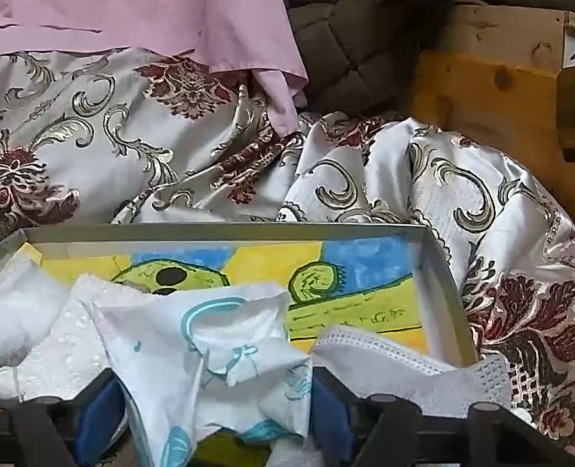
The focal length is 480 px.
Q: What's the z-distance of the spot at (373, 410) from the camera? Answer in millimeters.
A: 99 mm
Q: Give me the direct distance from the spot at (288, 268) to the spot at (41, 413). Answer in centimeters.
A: 27.0 cm
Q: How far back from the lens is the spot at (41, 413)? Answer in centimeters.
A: 7.9 cm
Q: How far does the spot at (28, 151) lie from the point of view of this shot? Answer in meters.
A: 0.451 m
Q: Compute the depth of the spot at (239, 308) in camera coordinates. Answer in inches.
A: 5.6 in
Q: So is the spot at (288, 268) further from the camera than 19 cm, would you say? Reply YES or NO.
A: YES
